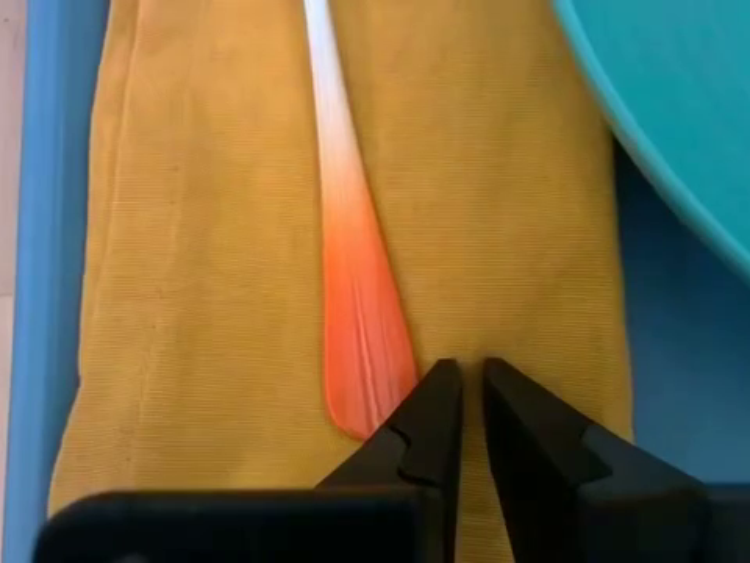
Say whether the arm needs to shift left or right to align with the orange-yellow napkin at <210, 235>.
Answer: Left
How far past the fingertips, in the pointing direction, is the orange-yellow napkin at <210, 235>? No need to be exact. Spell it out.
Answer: Nine millimetres
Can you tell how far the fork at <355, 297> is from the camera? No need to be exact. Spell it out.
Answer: One hundred three millimetres
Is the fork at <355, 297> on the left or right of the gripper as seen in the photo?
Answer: Left
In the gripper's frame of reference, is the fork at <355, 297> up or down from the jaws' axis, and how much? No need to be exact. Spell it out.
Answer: Eighteen millimetres up
